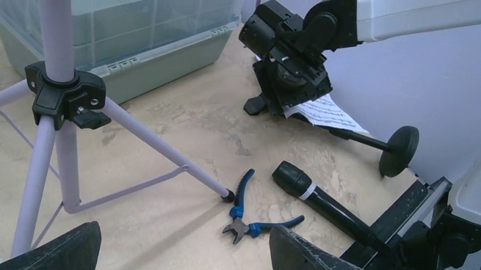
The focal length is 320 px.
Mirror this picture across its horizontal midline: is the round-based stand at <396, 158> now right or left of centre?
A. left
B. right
B
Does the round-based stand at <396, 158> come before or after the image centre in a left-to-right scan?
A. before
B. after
B
